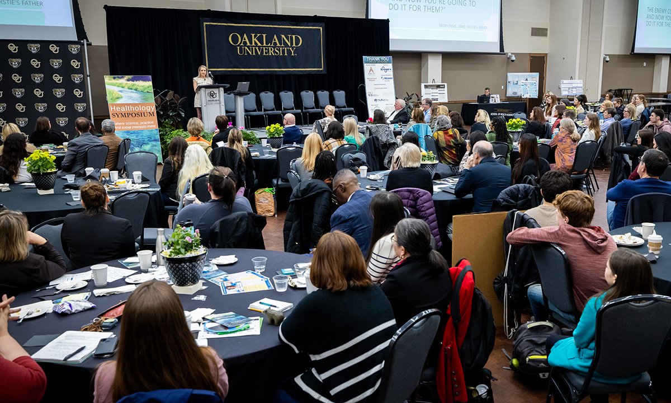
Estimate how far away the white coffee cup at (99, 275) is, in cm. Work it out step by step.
Opposite edges: (99, 264), (99, 287)
Actual size ≈ 12.8 cm
Size in the image = 287 - 264 = 23 px
Focal length ≈ 530 px
Depth = focal length × actual size / size in the image = 530 × 12.8 / 23 = 295.0 cm
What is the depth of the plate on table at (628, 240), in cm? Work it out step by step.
Opposite edges: (613, 239), (644, 240)
Actual size ≈ 20.9 cm
Size in the image = √((644 - 613)² + (240 - 239)²) = 31 px
Depth = focal length × actual size / size in the image = 530 × 20.9 / 31 = 357.3 cm
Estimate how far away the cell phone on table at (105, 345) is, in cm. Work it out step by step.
Opposite edges: (94, 356), (117, 337)
Actual size ≈ 12.5 cm
Size in the image = √((117 - 94)² + (356 - 337)²) = 30 px
Depth = focal length × actual size / size in the image = 530 × 12.5 / 30 = 220.8 cm
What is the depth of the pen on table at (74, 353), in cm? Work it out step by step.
Opposite edges: (63, 360), (85, 346)
Actual size ≈ 10.7 cm
Size in the image = √((85 - 63)² + (360 - 346)²) = 26 px
Depth = focal length × actual size / size in the image = 530 × 10.7 / 26 = 218.1 cm
